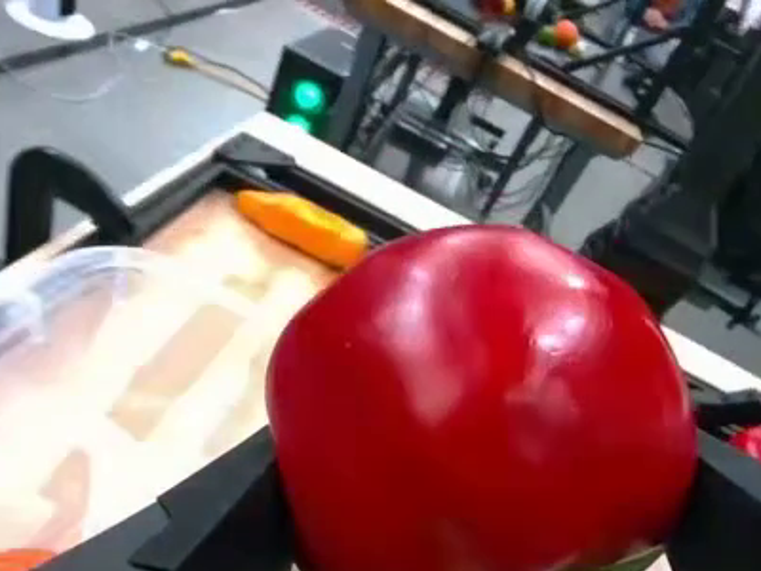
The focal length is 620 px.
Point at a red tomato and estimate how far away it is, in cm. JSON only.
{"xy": [482, 408], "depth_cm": 7.6}
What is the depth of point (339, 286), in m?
0.089
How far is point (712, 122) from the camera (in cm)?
46.8
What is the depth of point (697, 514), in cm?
8.5
